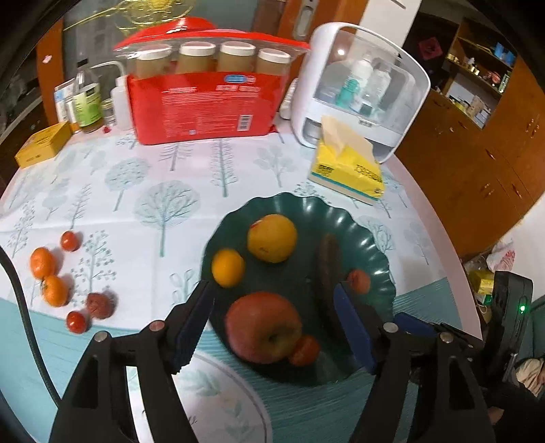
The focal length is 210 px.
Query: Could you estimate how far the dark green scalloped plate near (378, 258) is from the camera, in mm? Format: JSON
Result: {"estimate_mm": 267}
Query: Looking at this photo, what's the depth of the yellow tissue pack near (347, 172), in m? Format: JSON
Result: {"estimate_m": 0.328}
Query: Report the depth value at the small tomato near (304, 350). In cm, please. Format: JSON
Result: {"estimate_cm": 17.1}
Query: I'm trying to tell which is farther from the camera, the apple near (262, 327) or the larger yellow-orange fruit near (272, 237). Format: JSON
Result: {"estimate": "larger yellow-orange fruit"}
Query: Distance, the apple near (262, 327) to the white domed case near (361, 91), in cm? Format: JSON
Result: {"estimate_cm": 47.1}
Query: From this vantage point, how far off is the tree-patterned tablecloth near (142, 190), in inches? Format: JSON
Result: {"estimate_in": 10.8}
